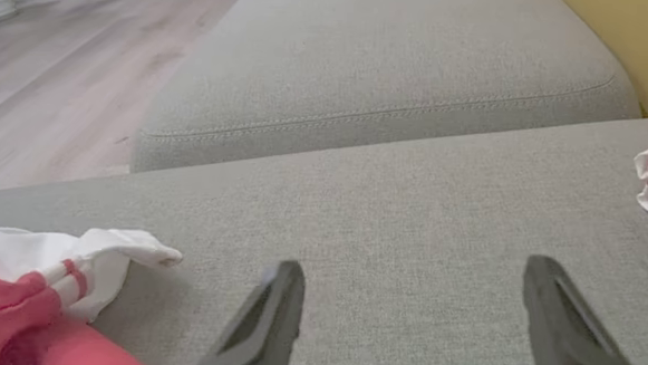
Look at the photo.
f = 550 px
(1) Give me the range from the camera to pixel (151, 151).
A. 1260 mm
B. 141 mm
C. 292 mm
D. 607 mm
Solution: D
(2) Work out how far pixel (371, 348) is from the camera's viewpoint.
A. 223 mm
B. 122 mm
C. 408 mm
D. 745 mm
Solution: A
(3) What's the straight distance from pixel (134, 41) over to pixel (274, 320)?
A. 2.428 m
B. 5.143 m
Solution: A
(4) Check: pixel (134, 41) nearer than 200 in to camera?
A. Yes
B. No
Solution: A
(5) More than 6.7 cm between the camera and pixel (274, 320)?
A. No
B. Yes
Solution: B
